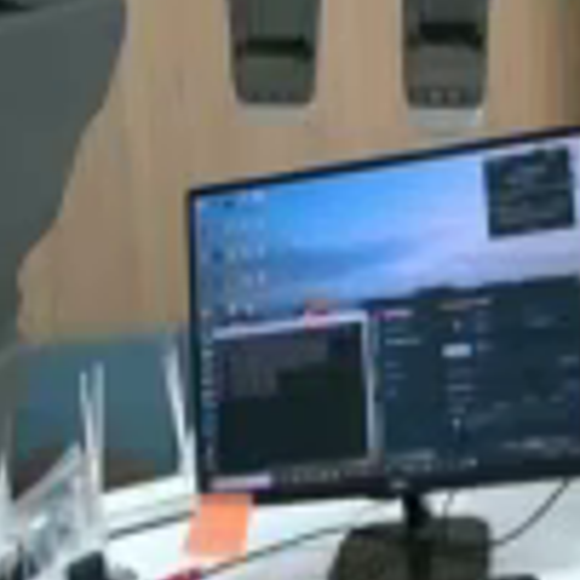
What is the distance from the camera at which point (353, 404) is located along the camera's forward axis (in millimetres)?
1012

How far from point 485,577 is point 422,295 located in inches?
10.45

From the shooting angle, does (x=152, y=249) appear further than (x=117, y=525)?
Yes

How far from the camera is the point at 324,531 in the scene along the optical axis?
114.9 cm

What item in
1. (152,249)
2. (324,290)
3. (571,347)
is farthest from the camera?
(152,249)

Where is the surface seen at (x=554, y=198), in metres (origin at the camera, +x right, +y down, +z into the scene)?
(0.328, -0.085, 0.943)

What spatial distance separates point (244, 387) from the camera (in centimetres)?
105.8

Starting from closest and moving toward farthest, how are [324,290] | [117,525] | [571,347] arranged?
[571,347]
[324,290]
[117,525]

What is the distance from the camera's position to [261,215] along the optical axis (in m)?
1.061

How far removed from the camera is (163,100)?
2752 millimetres

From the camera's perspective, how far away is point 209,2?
270.5 centimetres

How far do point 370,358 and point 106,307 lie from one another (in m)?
1.952

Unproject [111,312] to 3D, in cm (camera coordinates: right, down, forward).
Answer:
(-60.1, 5.5, 281.5)

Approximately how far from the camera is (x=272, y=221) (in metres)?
1.055

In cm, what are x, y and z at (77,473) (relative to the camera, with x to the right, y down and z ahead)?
(-28.3, 18.6, 112.6)

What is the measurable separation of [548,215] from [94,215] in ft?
6.946

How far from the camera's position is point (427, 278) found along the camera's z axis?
98.8cm

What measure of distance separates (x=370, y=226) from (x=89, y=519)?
1.759 ft

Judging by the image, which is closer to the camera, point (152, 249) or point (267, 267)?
point (267, 267)

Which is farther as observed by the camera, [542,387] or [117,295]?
[117,295]

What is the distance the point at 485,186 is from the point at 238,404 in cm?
38.6

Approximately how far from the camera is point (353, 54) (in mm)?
2614

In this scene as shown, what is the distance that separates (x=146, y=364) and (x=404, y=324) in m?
1.710
